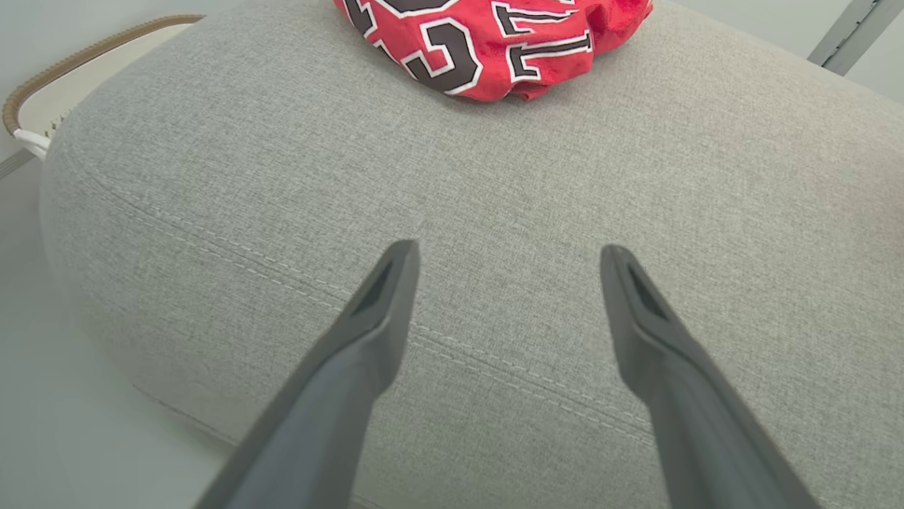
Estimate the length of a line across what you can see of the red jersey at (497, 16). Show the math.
Physical size: about 19.8 cm
Opposite edges: (339, 11), (643, 21)
Size in pixels = sqrt((643 - 339)^2 + (21 - 11)^2) = 304 px
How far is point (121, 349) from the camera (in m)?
0.26
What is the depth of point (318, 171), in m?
0.23
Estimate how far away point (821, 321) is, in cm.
23.9
